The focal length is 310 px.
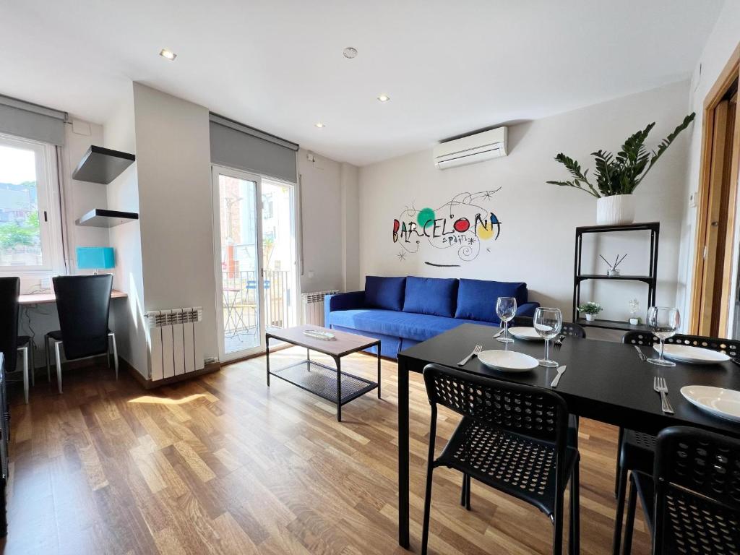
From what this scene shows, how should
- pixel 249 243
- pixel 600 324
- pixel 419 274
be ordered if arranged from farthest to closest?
1. pixel 419 274
2. pixel 249 243
3. pixel 600 324

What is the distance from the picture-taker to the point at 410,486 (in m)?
1.63

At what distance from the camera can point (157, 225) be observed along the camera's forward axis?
2738 millimetres

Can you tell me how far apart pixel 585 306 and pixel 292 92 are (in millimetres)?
3258

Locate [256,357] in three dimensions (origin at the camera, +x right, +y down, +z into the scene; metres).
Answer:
(-1.34, 0.94, 3.60)

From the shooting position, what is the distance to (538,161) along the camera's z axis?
3234 millimetres

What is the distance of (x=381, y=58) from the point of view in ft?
7.23

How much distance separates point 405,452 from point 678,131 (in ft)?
9.89

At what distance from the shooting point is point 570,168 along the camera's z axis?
270cm

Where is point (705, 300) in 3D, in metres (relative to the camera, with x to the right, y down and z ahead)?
(2.16, 0.15, 1.97)

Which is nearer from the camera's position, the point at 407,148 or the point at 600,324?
the point at 600,324

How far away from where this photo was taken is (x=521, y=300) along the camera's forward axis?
3.21 metres

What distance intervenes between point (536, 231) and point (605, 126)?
43.0 inches

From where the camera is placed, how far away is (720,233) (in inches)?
77.4

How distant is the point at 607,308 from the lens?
294 centimetres

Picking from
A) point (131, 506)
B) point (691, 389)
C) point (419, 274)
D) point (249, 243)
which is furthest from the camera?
point (419, 274)

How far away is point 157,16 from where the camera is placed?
1829 millimetres

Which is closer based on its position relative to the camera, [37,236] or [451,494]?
[451,494]

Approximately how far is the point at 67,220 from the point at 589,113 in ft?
17.3

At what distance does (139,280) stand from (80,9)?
190 cm

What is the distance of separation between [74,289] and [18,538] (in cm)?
187

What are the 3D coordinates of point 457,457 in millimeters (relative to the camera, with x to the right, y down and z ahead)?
(323, 668, 1135)

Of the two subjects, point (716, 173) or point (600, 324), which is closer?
point (716, 173)
